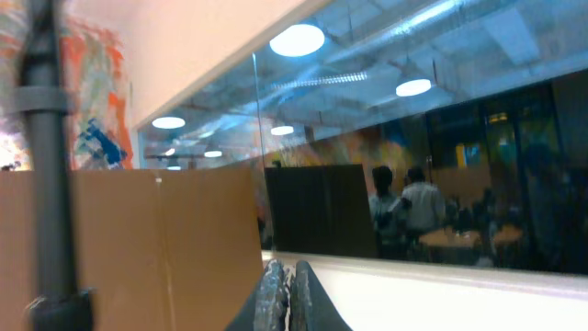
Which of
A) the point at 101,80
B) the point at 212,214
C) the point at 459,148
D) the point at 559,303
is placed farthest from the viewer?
the point at 101,80

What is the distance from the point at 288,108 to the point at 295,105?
4.6 cm

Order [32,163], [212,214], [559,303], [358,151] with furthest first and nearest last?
[212,214] > [358,151] > [559,303] > [32,163]

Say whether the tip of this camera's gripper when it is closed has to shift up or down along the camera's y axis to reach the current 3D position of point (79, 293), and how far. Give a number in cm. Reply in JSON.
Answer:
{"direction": "down", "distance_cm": 3.6}

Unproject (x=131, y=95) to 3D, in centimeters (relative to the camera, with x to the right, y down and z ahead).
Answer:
(-128.7, -56.0, 239.1)

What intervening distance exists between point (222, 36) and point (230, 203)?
0.784 meters

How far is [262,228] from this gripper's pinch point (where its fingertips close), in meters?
1.283

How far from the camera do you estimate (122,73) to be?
241.8 centimetres

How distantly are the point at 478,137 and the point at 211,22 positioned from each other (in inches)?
50.33

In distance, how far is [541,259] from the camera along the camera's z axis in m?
0.661

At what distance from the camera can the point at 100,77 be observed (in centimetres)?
230.0

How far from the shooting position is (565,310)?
605 millimetres

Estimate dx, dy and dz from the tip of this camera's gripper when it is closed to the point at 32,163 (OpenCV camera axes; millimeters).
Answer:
(-137, -36, 62)

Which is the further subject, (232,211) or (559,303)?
(232,211)

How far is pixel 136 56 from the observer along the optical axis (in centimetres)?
228.8

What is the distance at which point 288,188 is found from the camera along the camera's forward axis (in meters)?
1.249

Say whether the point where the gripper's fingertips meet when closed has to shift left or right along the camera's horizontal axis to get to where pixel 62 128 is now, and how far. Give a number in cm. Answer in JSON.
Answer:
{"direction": "left", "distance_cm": 12.7}

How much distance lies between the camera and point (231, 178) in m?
1.230

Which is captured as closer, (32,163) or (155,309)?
(32,163)

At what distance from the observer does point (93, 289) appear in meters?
0.850

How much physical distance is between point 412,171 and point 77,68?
247.7 centimetres

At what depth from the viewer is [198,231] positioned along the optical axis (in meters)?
1.099

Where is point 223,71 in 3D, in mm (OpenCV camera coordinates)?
(-324, -447, 1426)

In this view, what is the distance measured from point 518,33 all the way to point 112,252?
1.249 m

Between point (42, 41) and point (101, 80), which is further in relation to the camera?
point (101, 80)

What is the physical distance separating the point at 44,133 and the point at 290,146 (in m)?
1.097

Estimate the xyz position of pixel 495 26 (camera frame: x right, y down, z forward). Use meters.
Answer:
(0.515, -0.349, 0.744)
